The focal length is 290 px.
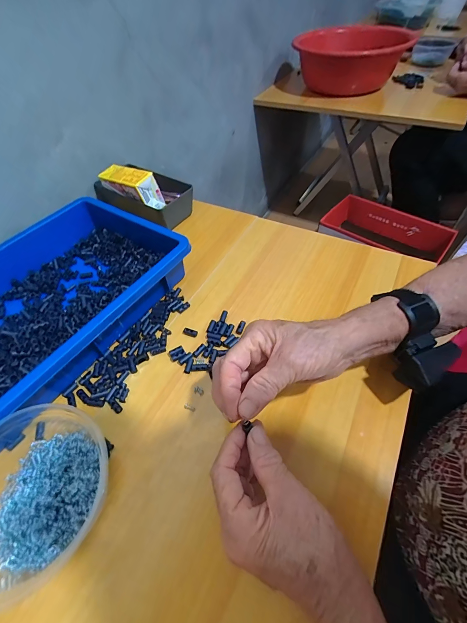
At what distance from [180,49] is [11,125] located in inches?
15.58

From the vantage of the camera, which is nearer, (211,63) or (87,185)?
(87,185)

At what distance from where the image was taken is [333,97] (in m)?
0.888

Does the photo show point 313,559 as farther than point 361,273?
No

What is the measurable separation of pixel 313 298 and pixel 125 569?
1.151 ft

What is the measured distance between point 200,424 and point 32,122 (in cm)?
48.8

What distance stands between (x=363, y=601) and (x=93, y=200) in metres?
0.561

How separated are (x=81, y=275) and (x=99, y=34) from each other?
0.386 m

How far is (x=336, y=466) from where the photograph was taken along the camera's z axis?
0.278 metres

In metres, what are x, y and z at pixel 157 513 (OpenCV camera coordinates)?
(-0.070, 0.185, 0.262)

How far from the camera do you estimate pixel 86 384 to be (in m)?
0.342

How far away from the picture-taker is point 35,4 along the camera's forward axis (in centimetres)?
38.1

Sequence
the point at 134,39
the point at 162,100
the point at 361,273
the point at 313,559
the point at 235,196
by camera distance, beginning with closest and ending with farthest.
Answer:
the point at 313,559 < the point at 361,273 < the point at 134,39 < the point at 162,100 < the point at 235,196

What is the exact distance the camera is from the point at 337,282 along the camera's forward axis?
1.381 ft

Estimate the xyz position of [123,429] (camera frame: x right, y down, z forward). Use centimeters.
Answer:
(-12.0, 12.9, 31.2)

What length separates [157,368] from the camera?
35.4cm

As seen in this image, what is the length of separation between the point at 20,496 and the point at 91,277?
292 mm

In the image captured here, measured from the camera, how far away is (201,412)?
0.315 meters

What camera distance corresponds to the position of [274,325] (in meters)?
0.257

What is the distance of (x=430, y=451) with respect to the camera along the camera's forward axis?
0.305 meters

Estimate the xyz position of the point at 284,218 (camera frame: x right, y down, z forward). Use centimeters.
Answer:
(23.0, -42.0, 128.8)

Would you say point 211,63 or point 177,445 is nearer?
point 177,445

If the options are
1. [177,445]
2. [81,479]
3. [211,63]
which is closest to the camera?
[81,479]
